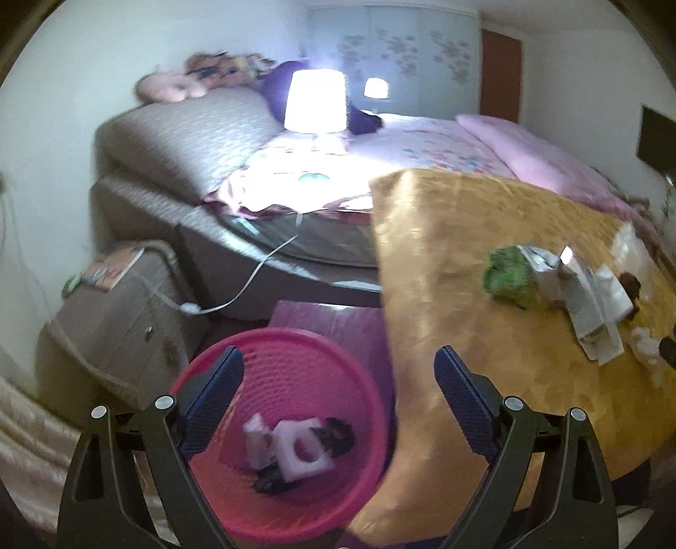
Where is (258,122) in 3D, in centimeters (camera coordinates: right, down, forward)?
(-37.9, -76.1, 104.6)

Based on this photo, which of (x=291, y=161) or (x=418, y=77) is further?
(x=418, y=77)

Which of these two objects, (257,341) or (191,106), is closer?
(257,341)

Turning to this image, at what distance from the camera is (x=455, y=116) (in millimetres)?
2742

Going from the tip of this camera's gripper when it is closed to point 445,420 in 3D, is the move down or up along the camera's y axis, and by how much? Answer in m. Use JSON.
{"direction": "down", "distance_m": 0.049}

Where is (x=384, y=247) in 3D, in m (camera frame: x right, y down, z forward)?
(0.059, -0.043, 0.321)

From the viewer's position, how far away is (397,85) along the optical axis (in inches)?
104.09

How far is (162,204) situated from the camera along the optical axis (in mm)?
667

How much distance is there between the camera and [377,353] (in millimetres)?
435

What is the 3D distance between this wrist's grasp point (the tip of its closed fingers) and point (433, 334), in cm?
8.6

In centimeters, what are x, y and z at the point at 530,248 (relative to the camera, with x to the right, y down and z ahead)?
(18.8, -3.2, 20.2)

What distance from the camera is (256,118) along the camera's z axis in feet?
3.443

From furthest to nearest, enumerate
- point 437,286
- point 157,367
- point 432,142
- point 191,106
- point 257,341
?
point 432,142 → point 191,106 → point 157,367 → point 257,341 → point 437,286

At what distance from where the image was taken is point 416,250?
0.258m

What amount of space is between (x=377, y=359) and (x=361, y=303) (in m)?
0.312

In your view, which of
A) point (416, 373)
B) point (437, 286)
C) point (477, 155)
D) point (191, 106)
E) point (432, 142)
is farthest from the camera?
point (432, 142)

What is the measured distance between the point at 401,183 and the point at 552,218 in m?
0.265

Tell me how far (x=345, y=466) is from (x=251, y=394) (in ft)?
0.481

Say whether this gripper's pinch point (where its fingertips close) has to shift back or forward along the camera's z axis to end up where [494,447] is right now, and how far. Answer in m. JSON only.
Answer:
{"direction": "back", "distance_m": 0.076}

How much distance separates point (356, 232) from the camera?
0.692 m

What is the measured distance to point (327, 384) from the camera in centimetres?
26.3

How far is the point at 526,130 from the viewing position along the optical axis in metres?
1.349

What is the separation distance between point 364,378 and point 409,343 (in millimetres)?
53

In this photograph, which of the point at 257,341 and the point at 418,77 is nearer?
the point at 257,341

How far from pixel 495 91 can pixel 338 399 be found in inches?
162.90

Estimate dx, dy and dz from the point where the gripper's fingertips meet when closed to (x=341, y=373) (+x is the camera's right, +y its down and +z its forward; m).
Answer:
(0.004, 0.053, 0.108)

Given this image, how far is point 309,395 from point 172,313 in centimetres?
64.7
